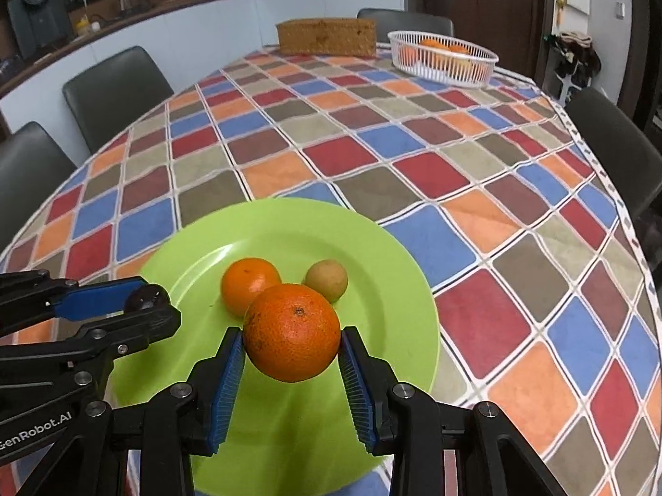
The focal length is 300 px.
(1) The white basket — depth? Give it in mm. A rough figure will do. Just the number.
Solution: 440
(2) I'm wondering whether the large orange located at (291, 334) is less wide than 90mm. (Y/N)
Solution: Y
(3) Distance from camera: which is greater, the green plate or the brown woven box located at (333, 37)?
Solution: brown woven box
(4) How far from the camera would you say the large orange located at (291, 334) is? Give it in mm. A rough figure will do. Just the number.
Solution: 106
